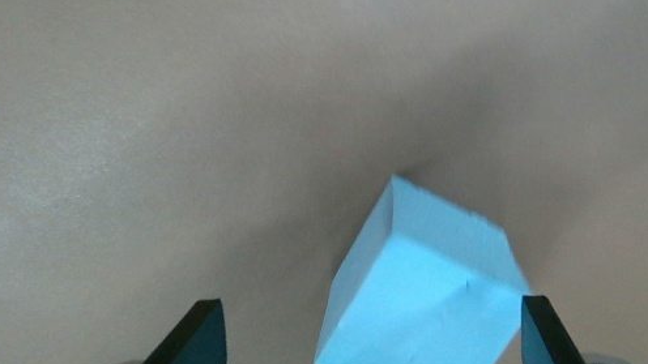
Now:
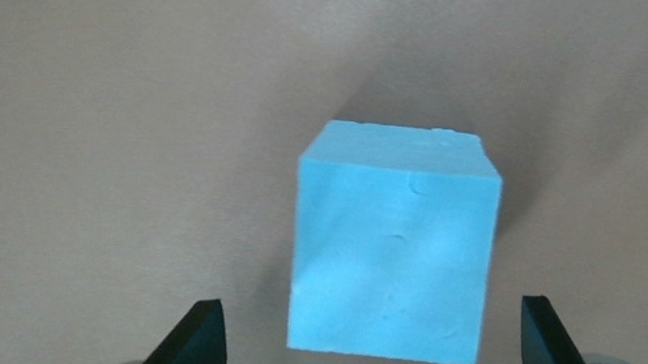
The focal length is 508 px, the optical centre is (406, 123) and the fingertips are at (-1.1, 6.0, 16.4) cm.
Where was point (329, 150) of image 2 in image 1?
[407, 225]
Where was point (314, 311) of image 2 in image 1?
[348, 345]
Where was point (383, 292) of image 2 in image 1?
[410, 347]
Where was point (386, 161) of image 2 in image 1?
[447, 247]
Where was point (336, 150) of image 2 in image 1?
[412, 226]
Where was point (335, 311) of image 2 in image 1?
[365, 350]
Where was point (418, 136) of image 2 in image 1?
[465, 223]
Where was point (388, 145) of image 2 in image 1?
[447, 229]
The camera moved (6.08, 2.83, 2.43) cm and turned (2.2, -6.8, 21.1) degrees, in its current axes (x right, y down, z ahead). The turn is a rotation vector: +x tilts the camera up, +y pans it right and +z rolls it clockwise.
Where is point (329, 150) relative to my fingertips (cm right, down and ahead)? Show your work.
Match in image 1: (407, 225)
Lens distortion: small
Corrected for the turn = (407, 225) rotated by (-2.2, 6.8, -21.1) degrees = (508, 228)
Disparity in x = 508 - 329 = 179 px
Pixels from centre = 508 - 406 = 102 px
Depth = (focal length * move right - pixels from centre * move ahead) / disparity = (508 * 6.08 - 102 * 2.43) / 179 = (3088.64 - 247.86) / 179 = 2840.78 / 179 = 15.9 cm
Right of the camera = (x - centre x) * depth / focal length = (329 - 406) * 15.9 / 508 = -2.4 cm
Down from the camera = (y - centre y) * depth / focal length = (150 - 123) * 15.9 / 508 = 0.8 cm
Offset = (right, down, depth) - fingertips = (-2.4, 0.8, 15.9) - (-1.1, 6.0, 16.4) = (-1.3, -5.2, -0.5) cm
Between the fingers? no
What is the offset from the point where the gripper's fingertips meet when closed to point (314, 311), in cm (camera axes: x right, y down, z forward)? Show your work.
Match in image 1: (348, 345)
Lens distortion: small
Corrected for the turn = (348, 345) rotated by (-2.2, 6.8, -21.1) degrees = (496, 364)
Disparity in x = 496 - 314 = 182 px
Pixels from centre = 496 - 406 = 90 px
Depth = (focal length * move right - pixels from centre * move ahead) / disparity = (508 * 6.08 - 90 * 2.43) / 182 = (3088.64 - 218.7) / 182 = 2869.94 / 182 = 15.8 cm
Right of the camera = (x - centre x) * depth / focal length = (314 - 406) * 15.8 / 508 = -2.9 cm
Down from the camera = (y - centre y) * depth / focal length = (311 - 123) * 15.8 / 508 = 5.8 cm
Offset = (right, down, depth) - fingertips = (-2.9, 5.8, 15.8) - (-1.1, 6.0, 16.4) = (-1.8, -0.2, -0.6) cm
Between the fingers? yes
